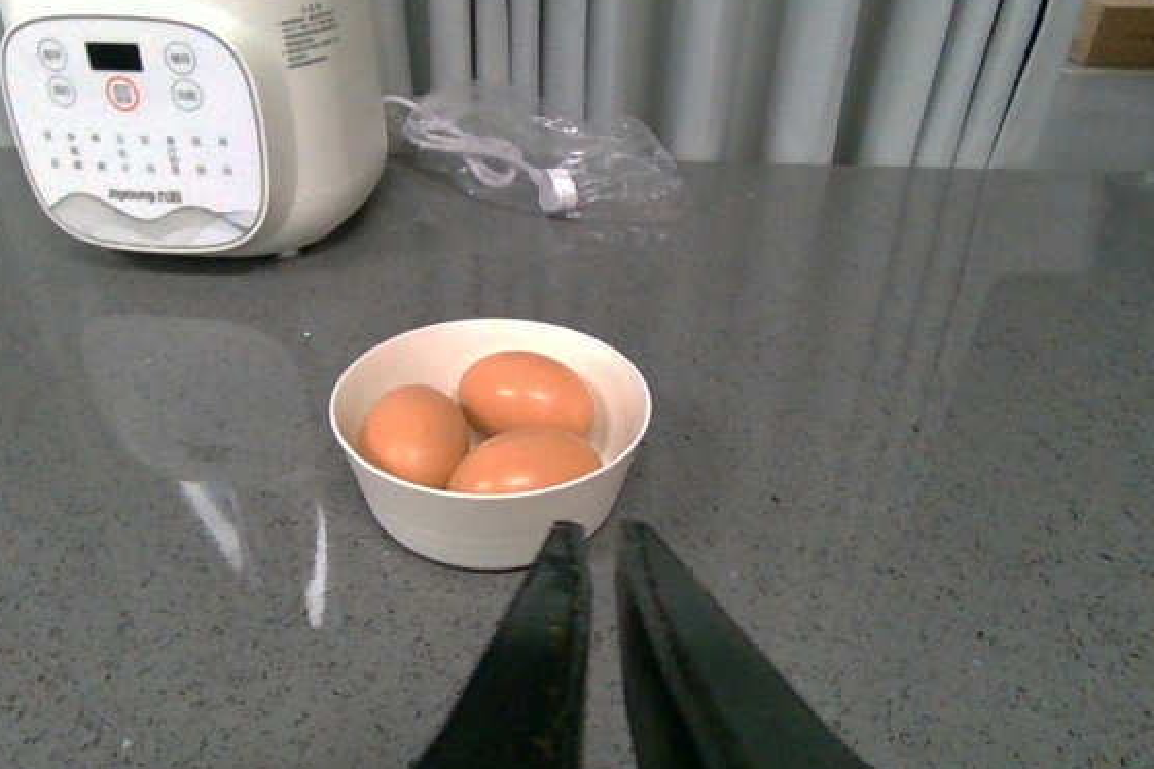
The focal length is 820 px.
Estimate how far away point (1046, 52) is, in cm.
66.6
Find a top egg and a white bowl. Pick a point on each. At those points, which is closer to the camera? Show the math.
Top egg: at (515, 389), depth ≈ 32.7 cm
White bowl: at (455, 529), depth ≈ 27.1 cm
Compare the depths: 27.1 < 32.7
Closer: white bowl
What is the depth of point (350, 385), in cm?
31.6
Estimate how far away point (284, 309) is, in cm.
47.3
